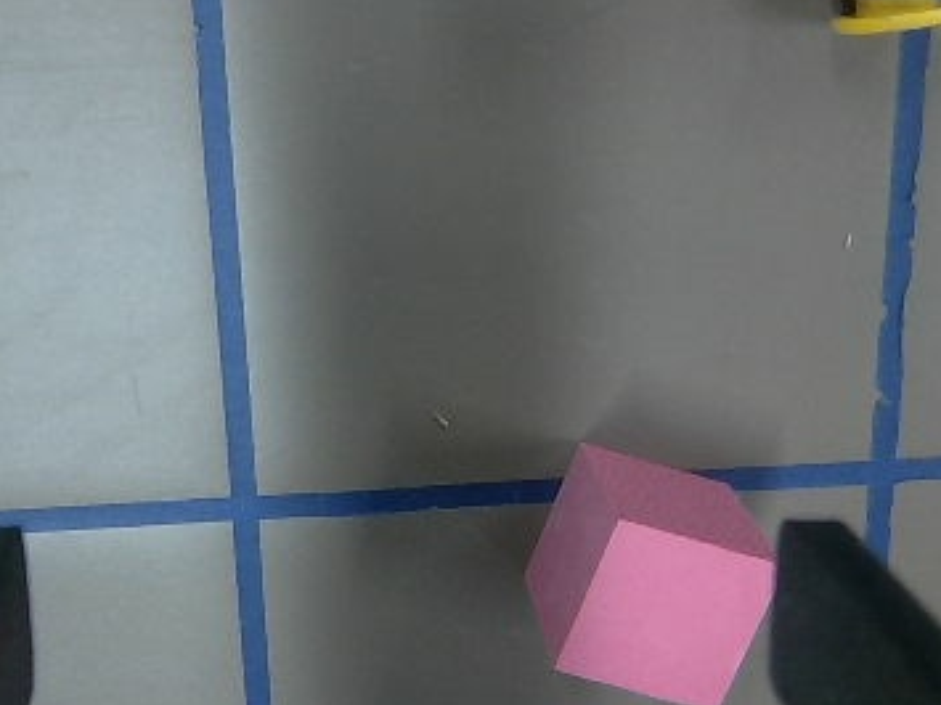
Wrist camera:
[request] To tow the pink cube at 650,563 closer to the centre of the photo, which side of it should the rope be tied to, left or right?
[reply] Left
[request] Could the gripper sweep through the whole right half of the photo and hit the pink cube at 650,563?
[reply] Yes
